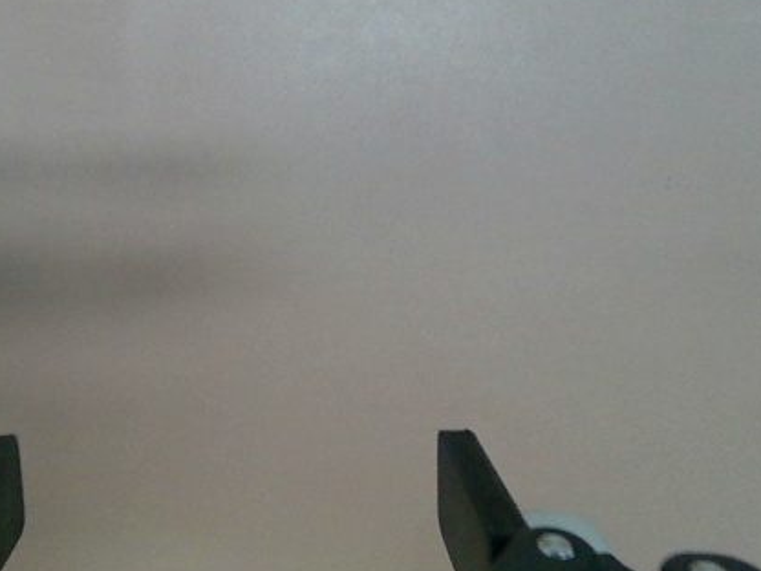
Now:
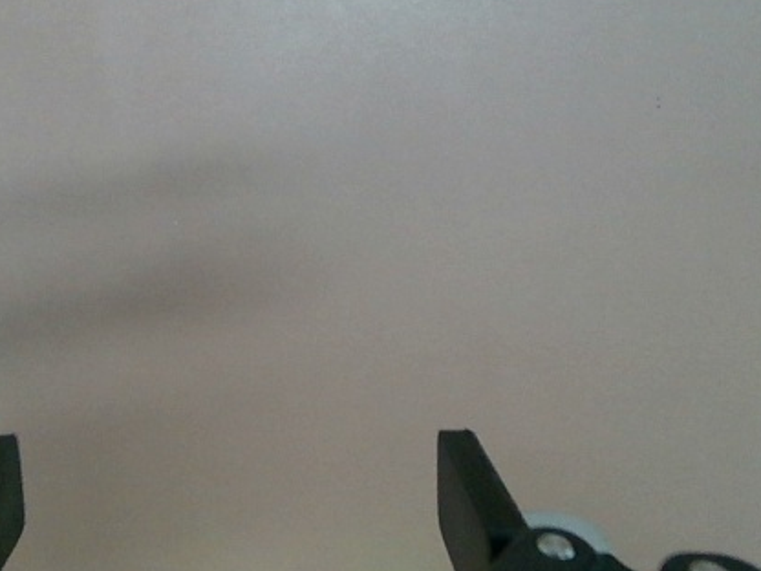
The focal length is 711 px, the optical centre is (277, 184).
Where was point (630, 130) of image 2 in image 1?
[635, 205]
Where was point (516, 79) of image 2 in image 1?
[533, 137]
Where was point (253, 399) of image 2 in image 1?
[220, 414]
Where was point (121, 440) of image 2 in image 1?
[80, 435]
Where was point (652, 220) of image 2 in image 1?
[642, 296]
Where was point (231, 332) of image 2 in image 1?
[210, 343]
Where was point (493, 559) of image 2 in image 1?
on the gripper
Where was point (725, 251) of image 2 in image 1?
[708, 338]
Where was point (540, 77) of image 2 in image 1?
[557, 139]
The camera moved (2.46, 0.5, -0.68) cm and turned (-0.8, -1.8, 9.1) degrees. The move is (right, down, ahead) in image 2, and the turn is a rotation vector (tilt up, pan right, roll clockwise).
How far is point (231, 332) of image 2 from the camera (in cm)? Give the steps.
Same point in image 1: (210, 343)
Lens distortion: small
With the camera's turn undone = (210, 343) rotated by (0.8, 1.8, -9.1) degrees = (258, 339)
Parallax in x = 258 − 231 = 27 px
Pixels from centre = 258 − 277 = -19 px
Depth = (focal length × move right − pixels from centre × move ahead) ÷ parallax = (711 × 2.46 − (-19) × (-0.68)) ÷ 27 = (1749.06 − 12.92) ÷ 27 = 1736.14 ÷ 27 = 64.3 cm
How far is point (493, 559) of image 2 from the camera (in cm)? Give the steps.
Same point in image 1: it moves with the camera, so can't triangulate
Depth by eye ≈ 11.6 cm
